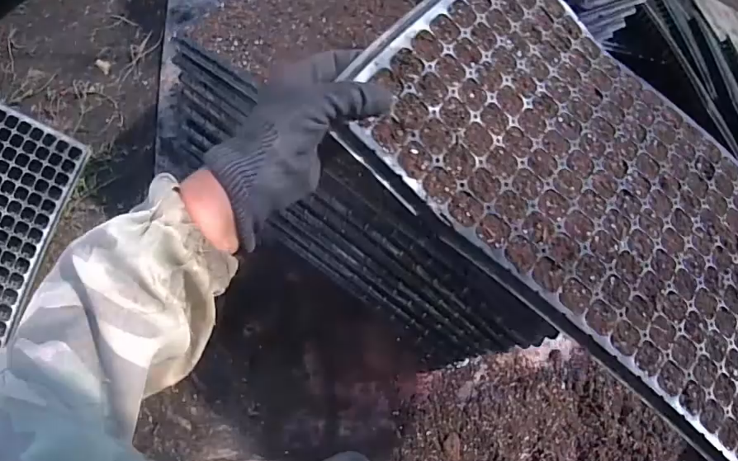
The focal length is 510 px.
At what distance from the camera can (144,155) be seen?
82.3 centimetres

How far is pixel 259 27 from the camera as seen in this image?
542 millimetres

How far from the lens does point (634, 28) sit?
1.044m

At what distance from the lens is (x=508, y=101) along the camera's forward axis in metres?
0.392

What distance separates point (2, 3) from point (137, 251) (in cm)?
107.5

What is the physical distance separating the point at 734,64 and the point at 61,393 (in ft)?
6.105

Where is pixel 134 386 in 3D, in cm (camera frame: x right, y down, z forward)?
(-12.2, 7.7, 23.5)

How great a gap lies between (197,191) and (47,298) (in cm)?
11.2

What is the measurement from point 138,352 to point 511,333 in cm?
42.6

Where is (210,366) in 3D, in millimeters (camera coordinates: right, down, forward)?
(-230, 192, 691)

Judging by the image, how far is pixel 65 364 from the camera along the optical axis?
23.0cm

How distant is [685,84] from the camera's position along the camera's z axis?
0.917 m

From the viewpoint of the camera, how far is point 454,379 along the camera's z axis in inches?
29.97

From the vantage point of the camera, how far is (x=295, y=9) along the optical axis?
56.1cm

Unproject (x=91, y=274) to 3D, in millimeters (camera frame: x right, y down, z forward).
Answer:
(-153, 19, 251)

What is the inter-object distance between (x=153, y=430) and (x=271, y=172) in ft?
1.673

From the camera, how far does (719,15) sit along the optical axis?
175.3 cm

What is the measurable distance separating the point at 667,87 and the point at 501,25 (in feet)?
2.686
